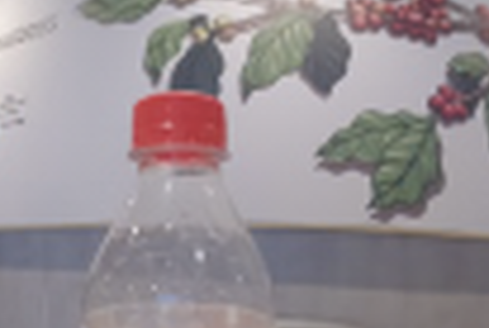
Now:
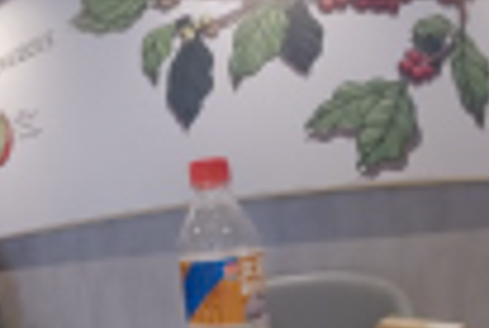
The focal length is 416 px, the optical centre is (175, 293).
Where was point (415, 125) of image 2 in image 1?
[439, 169]
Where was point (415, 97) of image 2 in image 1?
[443, 138]
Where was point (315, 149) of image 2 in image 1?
[324, 181]
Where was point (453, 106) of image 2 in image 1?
[482, 154]
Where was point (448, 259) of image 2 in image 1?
[454, 322]
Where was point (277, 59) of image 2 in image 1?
[296, 74]
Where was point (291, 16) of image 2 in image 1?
[318, 31]
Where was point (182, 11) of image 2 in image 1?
[198, 10]
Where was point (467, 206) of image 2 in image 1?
[483, 267]
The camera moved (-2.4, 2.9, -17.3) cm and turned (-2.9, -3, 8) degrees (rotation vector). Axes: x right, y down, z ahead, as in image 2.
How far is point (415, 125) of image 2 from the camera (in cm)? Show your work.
In image 1: (439, 169)
Lens distortion: too large to triangulate
Depth ~ 106.3 cm
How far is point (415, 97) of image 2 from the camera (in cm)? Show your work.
In image 1: (443, 138)
Lens distortion: too large to triangulate
Depth ~ 103.7 cm
